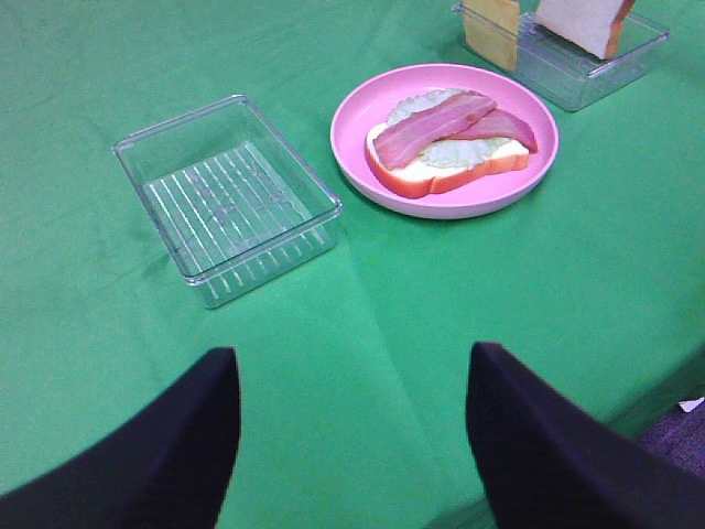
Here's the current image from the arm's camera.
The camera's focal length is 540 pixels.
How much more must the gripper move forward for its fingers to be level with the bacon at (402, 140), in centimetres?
40.4 cm
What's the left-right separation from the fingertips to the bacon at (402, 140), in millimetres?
Right: 55 mm
